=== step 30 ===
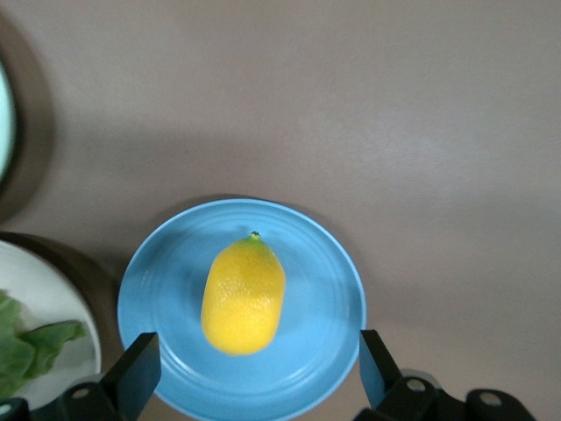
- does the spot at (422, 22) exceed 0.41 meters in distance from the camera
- no
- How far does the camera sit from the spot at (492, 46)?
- 0.260 meters
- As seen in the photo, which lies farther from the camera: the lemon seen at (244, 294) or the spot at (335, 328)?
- the spot at (335, 328)
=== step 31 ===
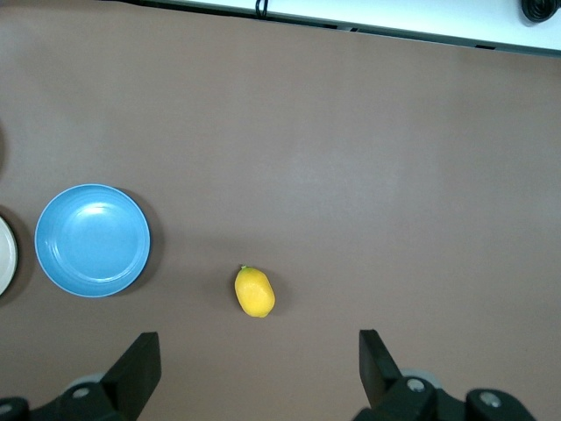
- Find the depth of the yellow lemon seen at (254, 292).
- 0.555 meters
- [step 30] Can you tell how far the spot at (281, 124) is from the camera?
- 0.267 meters
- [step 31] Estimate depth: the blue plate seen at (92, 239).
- 0.599 meters
